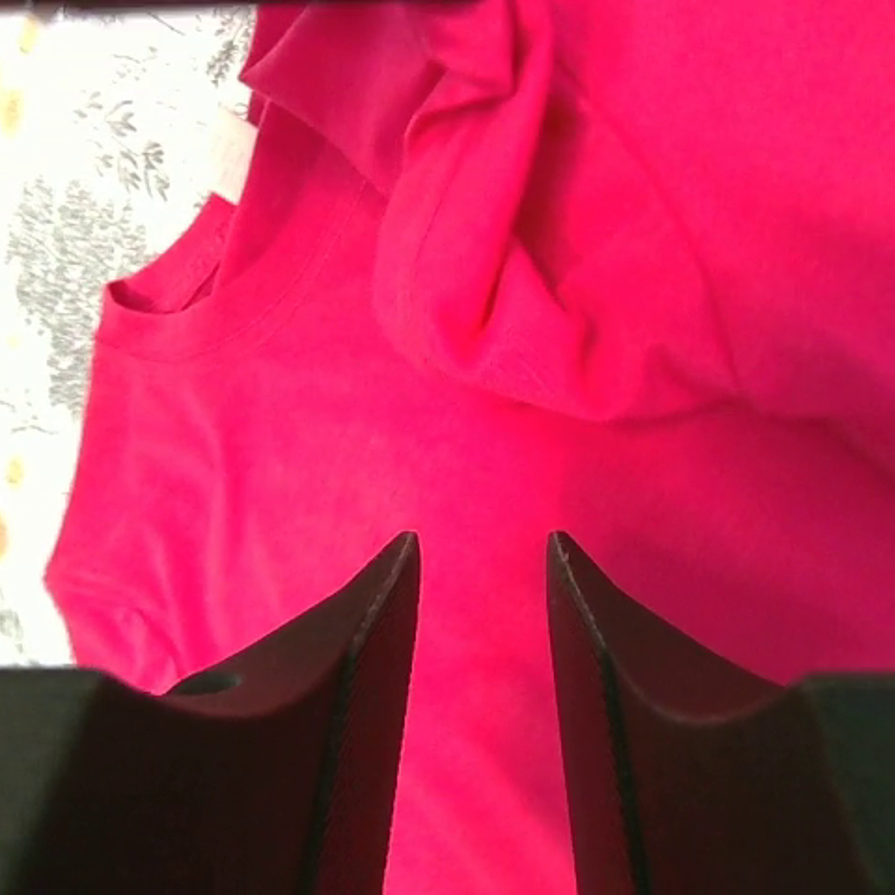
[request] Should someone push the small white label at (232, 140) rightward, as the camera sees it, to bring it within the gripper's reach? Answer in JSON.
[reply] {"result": "yes"}
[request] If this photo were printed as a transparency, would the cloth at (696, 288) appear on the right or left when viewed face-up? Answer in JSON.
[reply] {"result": "right"}
